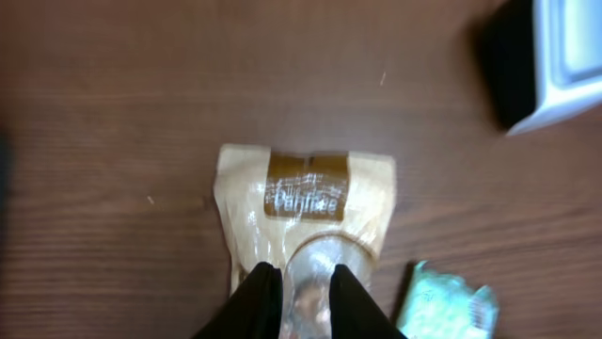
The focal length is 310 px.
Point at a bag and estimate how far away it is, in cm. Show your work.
Location: (306, 193)
Edges: (226, 238), (381, 247)
Apparent size = sqrt((381 - 226)^2 + (247 - 238)^2) = 155 px
Physical size: about 13.2 cm
Distance = focal length * physical size / apparent size = 310 * 13.2 / 155 = 26.4 cm
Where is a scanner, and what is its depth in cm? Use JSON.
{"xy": [564, 56], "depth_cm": 23.8}
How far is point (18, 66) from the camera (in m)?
0.263
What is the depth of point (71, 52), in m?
0.269
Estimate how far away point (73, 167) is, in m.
0.257
